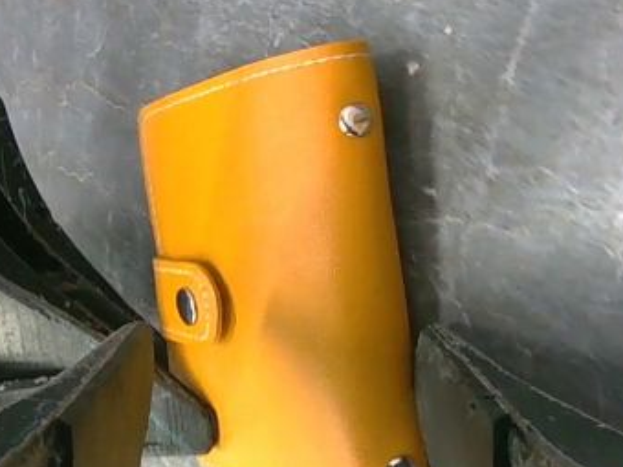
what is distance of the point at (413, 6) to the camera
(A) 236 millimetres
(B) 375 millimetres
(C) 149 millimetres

(C) 149 millimetres

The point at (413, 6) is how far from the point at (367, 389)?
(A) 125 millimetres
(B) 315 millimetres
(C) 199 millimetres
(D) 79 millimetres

(D) 79 millimetres

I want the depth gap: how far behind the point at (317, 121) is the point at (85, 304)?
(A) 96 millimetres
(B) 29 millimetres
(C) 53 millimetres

(C) 53 millimetres

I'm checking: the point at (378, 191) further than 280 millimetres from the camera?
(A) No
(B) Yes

(A) No

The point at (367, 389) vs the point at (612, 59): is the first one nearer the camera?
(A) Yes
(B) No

(B) No

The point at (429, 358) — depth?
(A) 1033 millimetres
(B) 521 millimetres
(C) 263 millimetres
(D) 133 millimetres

(D) 133 millimetres

